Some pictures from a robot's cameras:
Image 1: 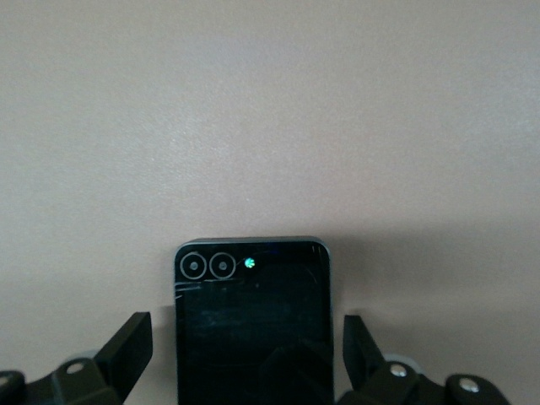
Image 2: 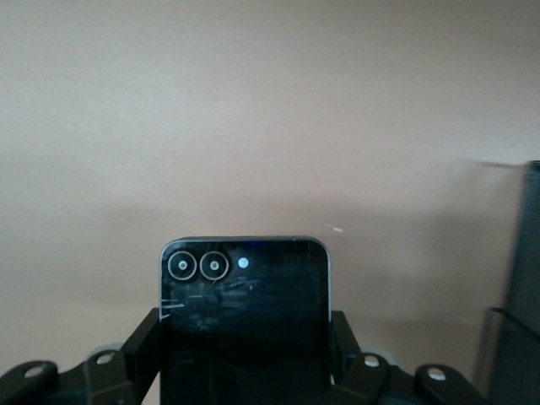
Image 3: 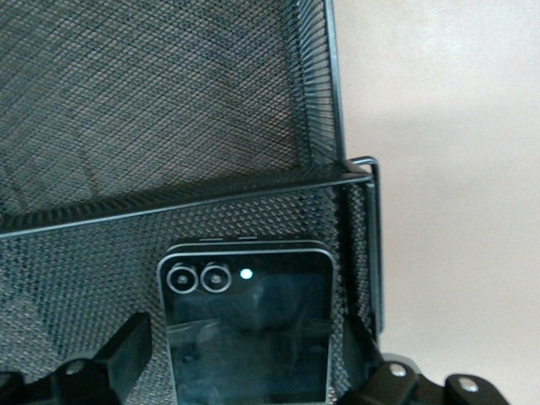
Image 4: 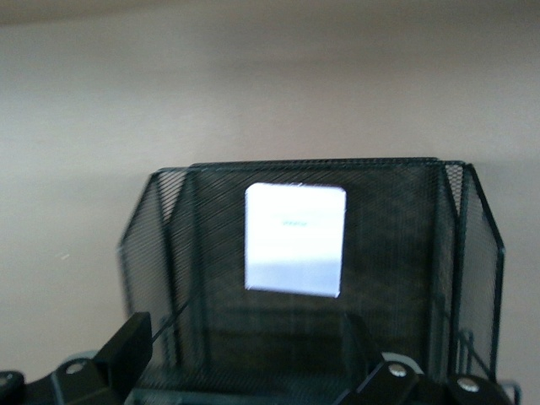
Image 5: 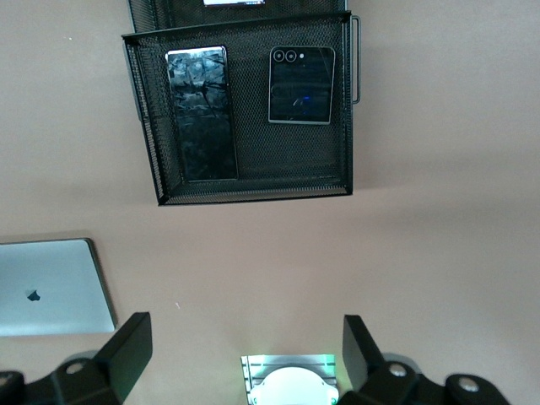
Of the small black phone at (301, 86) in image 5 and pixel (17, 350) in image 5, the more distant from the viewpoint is pixel (17, 350) in image 5.
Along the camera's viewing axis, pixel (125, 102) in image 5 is 20.8 inches out.
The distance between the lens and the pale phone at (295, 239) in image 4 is 9.8 inches.
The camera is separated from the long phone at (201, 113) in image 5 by 15.9 inches.
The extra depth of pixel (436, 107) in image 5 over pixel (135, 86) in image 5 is 4.4 inches.
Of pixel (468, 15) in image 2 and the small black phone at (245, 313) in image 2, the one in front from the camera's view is the small black phone at (245, 313) in image 2.
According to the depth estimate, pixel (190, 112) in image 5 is 16.0 inches from the camera.
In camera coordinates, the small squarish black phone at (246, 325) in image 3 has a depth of 5.3 inches.
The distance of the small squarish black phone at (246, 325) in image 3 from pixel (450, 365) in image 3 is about 12.4 inches.
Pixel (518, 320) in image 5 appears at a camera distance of 23.9 inches.
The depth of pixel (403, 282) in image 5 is 23.6 inches.
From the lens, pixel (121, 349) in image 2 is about 4.6 inches away.
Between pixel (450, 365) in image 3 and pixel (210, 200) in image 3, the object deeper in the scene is pixel (450, 365) in image 3.
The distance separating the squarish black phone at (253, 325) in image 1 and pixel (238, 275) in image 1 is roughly 0.9 inches.
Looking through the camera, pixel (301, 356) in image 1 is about 5.8 inches away.
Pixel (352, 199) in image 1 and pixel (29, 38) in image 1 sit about 7.3 inches from each other.
